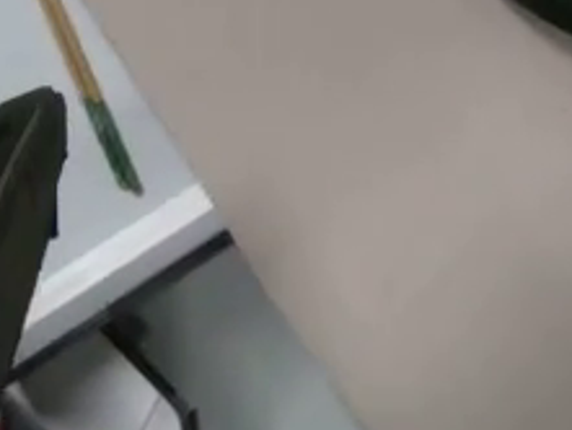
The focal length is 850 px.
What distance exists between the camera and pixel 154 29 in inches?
7.30

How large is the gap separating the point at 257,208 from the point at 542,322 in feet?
0.217

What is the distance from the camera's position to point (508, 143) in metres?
0.186

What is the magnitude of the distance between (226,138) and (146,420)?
0.598 meters

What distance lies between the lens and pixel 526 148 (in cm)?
18.6

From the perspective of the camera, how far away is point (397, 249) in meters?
0.182

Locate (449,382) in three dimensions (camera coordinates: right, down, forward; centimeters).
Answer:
(3.5, 3.5, 18.0)

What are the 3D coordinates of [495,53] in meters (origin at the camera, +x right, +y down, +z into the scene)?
(0.048, -0.037, 0.189)

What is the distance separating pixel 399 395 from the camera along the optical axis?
17.9 cm

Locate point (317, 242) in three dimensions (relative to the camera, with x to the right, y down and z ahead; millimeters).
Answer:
(7, 6, 182)

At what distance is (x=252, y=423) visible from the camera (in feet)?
3.027

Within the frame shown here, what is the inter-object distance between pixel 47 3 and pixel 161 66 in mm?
462

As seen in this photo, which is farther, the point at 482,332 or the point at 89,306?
the point at 89,306

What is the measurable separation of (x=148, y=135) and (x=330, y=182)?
17.06 inches

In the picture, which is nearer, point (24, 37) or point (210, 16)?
point (210, 16)

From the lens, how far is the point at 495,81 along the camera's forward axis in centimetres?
18.8

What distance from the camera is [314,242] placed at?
0.182 metres

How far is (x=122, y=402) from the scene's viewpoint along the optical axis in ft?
2.430

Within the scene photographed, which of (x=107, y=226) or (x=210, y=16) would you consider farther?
(x=107, y=226)

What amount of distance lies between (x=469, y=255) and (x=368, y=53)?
50 millimetres

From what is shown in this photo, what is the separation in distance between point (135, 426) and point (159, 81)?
0.602 meters
